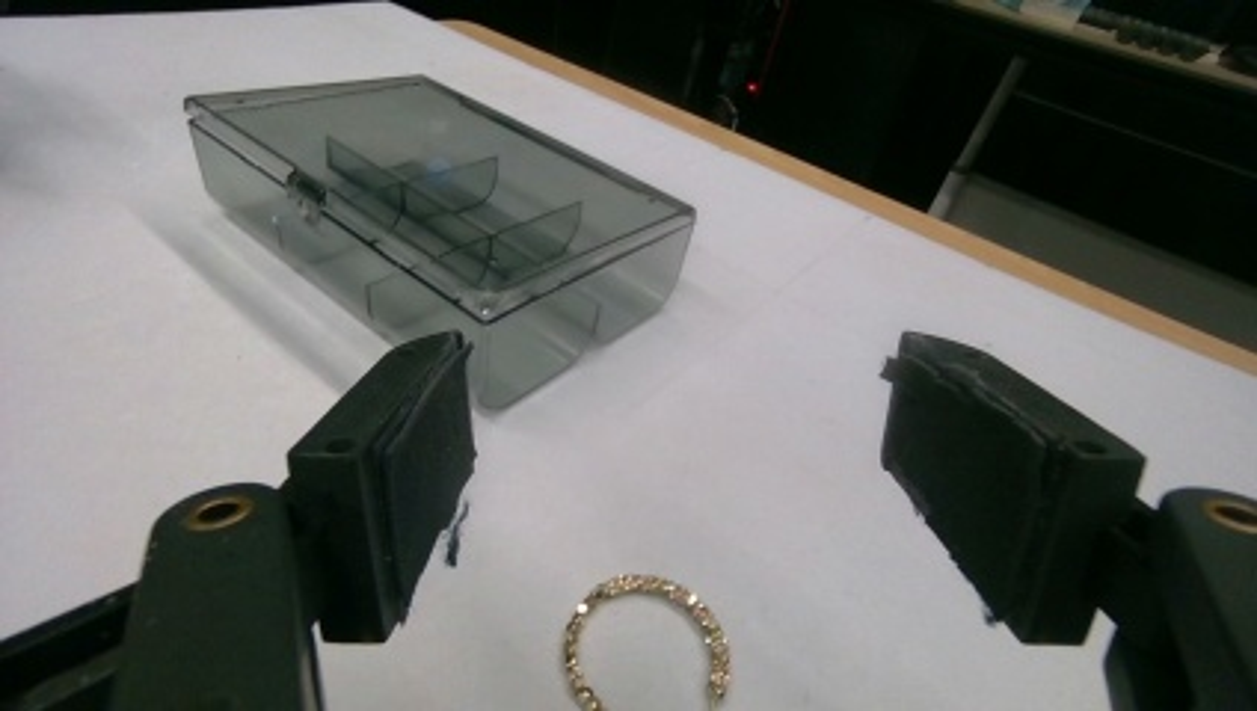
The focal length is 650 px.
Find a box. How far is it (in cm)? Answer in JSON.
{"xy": [452, 214], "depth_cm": 32.7}
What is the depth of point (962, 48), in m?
1.421
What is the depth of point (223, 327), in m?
0.239
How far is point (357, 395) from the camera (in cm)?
8.0
